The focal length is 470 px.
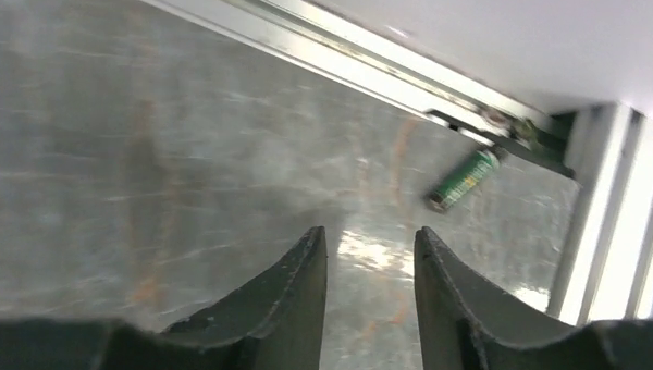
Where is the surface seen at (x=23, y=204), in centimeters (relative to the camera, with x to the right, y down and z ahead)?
(-10.4, 0.7, 17.3)

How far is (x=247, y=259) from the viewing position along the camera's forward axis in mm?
190

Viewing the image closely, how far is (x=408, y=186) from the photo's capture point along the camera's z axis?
20.4 centimetres

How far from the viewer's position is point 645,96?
0.214 m

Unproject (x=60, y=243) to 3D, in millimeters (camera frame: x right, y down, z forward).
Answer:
(-93, 21, 176)

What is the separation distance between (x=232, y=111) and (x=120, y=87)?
1.58 inches

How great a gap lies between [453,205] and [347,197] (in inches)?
1.96

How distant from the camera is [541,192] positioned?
8.66 inches

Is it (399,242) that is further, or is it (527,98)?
(527,98)

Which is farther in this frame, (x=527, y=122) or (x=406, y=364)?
(x=527, y=122)

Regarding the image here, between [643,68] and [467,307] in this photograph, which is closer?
[467,307]

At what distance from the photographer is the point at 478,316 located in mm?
78

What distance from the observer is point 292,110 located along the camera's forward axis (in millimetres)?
194

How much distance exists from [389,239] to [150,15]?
0.129 metres

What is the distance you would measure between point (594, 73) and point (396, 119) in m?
0.100

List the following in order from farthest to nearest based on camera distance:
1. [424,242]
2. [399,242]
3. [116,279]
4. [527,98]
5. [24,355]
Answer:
[527,98] → [399,242] → [116,279] → [424,242] → [24,355]

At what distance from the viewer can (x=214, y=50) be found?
0.615 feet

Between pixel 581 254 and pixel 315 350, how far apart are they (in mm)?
162

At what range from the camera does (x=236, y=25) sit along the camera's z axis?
0.236 metres

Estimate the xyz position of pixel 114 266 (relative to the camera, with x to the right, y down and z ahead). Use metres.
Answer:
(-0.076, 0.029, 0.179)

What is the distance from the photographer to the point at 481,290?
3.59 inches

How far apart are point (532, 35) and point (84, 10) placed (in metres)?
0.179

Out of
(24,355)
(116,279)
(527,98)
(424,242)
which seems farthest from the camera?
(527,98)
